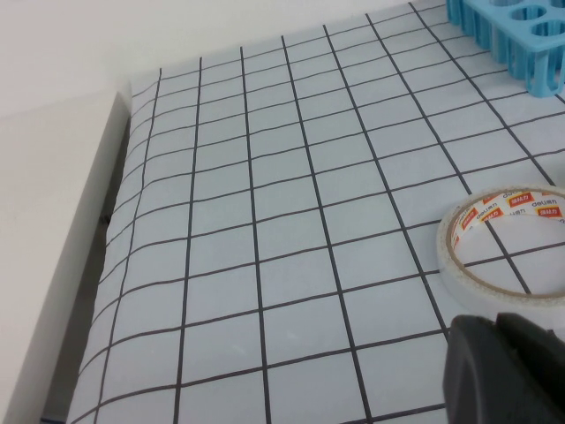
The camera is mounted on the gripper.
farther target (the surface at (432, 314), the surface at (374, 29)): surface at (374, 29)
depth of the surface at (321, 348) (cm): 28
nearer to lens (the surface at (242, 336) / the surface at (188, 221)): surface at (242, 336)
